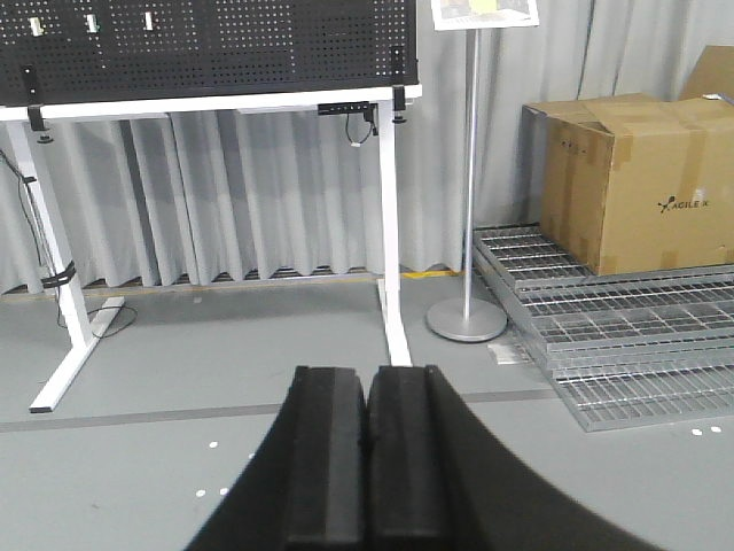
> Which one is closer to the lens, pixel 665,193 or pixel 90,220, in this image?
Pixel 665,193 is nearer.
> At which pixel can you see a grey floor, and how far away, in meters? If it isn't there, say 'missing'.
173,459, 1.5 meters
